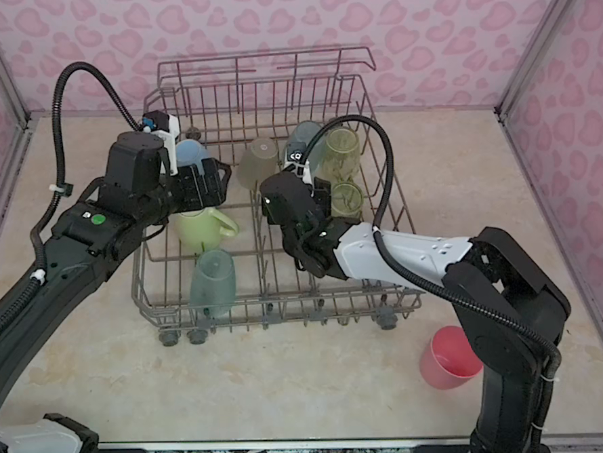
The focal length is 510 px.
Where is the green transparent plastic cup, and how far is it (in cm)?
(341, 157), 100.5 cm
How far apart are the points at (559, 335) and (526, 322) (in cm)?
5.3
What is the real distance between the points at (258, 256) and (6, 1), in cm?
71.6
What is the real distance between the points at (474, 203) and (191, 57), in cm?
68.4
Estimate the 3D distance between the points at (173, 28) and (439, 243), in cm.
73.1
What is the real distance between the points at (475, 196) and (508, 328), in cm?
67.2
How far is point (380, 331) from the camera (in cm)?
87.9
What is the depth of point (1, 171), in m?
1.177
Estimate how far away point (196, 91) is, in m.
1.067
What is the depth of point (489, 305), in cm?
49.2
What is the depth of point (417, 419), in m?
0.819
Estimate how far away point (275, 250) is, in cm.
95.8
